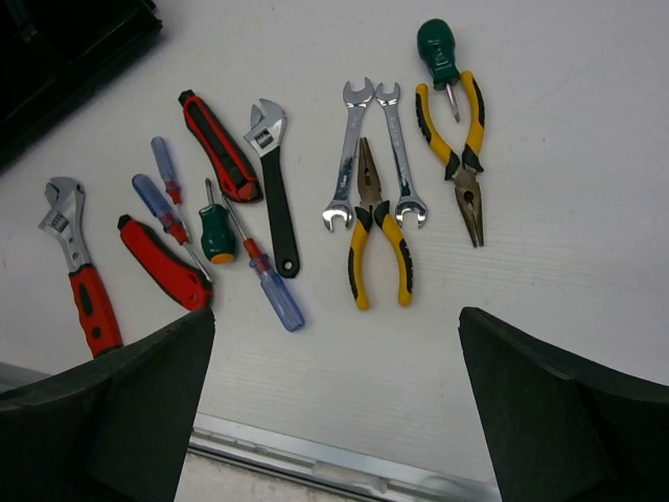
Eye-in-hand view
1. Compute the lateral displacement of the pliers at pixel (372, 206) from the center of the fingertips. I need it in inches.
It comes to 1.4 inches to the right.
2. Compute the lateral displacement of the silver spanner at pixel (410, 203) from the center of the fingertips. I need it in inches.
It comes to 2.7 inches to the right.
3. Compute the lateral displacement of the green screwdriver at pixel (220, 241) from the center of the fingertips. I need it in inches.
It comes to 4.4 inches to the left.
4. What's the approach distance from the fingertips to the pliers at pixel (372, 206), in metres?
0.206 metres more.
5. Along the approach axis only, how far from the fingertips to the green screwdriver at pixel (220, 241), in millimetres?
It's 193 millimetres.
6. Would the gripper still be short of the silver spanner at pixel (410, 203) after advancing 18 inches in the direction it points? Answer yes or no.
no
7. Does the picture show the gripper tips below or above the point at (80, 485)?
In the picture, the gripper tips are above the point at (80, 485).
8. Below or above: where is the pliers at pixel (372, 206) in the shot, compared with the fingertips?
In the shot, the pliers at pixel (372, 206) is above the fingertips.
